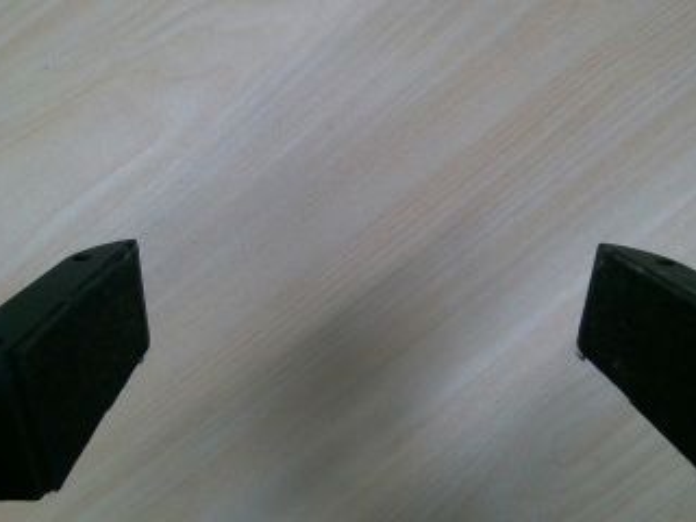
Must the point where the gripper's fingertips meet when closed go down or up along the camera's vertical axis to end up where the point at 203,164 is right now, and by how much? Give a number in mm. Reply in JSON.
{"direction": "up", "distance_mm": 34}

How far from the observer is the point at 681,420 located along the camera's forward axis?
77 mm

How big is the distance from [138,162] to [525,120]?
128mm

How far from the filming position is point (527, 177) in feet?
0.505

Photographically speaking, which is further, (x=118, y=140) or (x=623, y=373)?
(x=118, y=140)

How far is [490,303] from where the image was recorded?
0.493 ft

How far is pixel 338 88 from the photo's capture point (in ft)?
0.512

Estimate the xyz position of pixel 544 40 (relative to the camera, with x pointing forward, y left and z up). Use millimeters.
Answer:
(158, -65, 73)

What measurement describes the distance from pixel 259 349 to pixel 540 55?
5.23 inches

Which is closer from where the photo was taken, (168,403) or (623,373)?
(623,373)

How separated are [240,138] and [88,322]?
0.311 ft

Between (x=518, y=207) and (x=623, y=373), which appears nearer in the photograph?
(x=623, y=373)

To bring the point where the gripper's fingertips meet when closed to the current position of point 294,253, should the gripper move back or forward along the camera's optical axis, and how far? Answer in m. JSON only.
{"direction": "forward", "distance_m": 0.039}

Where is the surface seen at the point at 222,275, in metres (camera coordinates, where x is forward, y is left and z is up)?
(0.150, 0.040, -0.005)

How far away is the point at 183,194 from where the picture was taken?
6.01 inches

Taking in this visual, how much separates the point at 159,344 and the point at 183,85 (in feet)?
0.282

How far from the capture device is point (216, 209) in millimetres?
152

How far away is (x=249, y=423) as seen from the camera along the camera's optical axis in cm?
14.6

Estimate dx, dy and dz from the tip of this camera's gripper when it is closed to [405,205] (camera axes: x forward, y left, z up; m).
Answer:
(0.041, -0.013, 0.020)

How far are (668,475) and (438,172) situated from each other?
0.381 feet

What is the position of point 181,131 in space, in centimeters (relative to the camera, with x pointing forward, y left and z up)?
(15.4, 5.5, 4.3)

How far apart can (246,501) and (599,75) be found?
177mm

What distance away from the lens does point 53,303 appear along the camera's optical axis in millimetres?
69

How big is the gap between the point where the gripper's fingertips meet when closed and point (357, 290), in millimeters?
39

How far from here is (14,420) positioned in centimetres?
6.0
